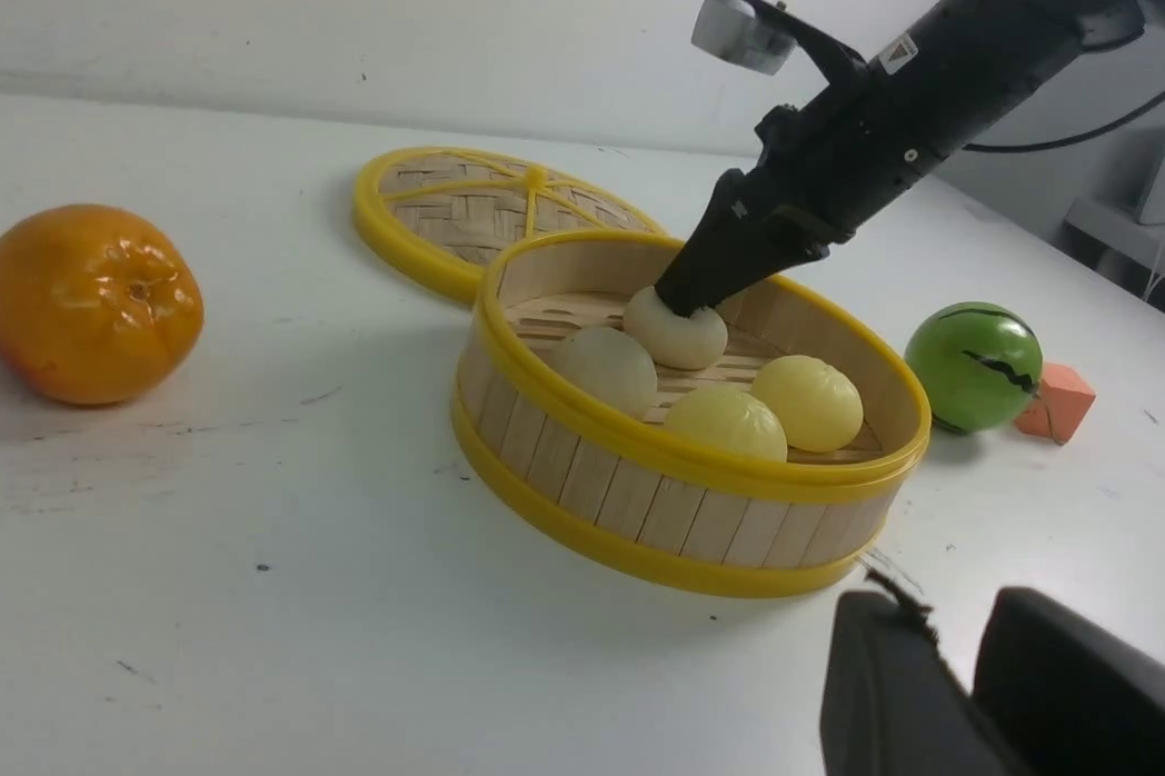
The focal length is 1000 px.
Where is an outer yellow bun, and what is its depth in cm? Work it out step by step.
Location: (802, 387)
Edge pixels: (778, 358), (845, 444)
Size in pixels = √((845 − 778)² + (444 − 358)²) = 109 px
Physical size ≈ 5.3 cm
Depth = focal length × physical size ÷ size in pixels = 1000 × 5.3 ÷ 109 = 48.6 cm
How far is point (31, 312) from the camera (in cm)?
37.5
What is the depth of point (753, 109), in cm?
99.6
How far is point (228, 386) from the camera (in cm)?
45.6
